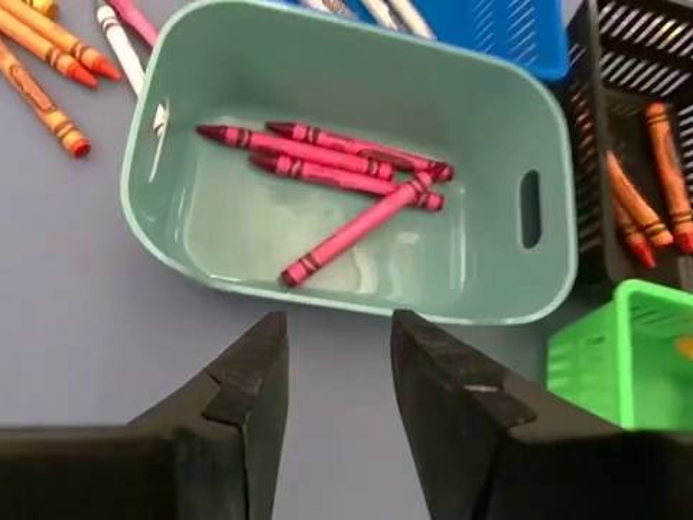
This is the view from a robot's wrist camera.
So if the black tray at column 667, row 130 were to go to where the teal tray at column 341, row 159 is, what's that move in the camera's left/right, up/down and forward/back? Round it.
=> 7 in to the left / 1 in down / 2 in back
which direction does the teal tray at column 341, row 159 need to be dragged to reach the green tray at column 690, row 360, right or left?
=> Right
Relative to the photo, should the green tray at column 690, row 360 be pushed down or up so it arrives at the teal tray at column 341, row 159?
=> Up
